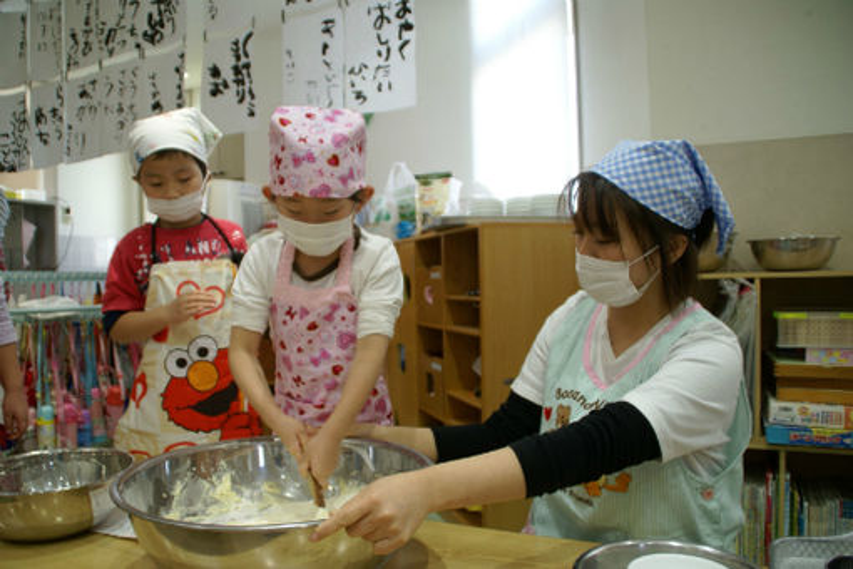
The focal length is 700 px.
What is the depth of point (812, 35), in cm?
201.4
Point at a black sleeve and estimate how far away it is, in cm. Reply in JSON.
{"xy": [586, 449], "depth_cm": 91.2}
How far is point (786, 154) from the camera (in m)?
2.054
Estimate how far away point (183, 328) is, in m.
1.370
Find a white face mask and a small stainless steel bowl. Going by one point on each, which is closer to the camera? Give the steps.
White face mask: pixel (611, 280), depth ≈ 107.6 cm
Small stainless steel bowl: pixel (793, 251), depth ≈ 181.2 cm
Compare the depths: 107.6 < 181.2
Closer: white face mask
